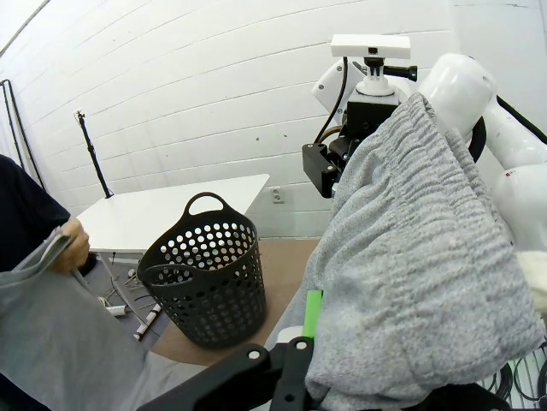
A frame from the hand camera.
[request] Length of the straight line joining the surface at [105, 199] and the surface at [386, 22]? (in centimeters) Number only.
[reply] 184
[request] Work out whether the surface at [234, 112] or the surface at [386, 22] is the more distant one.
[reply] surface at [234, 112]
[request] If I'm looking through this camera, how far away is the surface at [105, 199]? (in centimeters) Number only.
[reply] 167
